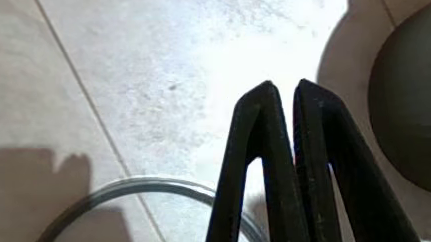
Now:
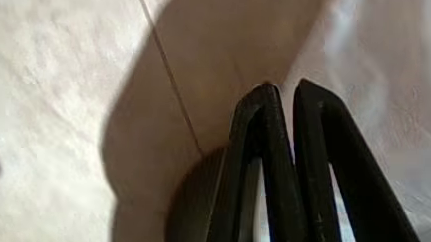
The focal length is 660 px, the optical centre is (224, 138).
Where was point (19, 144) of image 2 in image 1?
[224, 27]
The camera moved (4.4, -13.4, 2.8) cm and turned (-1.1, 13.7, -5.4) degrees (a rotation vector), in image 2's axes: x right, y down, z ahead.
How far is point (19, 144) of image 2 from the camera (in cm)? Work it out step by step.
In image 1: (224, 27)
Lens distortion: small
Without the rotation = (224, 27) rotated by (1.1, -13.7, 5.4) degrees = (75, 4)
Parallax in y = 4 - 144 = -140 px
Pixels from centre = 4 - 138 = -134 px
Depth = (focal length · move down - pixels from centre · move ahead) / parallax = (660 · (-13.4) - (-134) · 2.8) / (-140) = (-8844 - (-375.2)) / (-140) = -8468.8 / (-140) = 60.5 cm
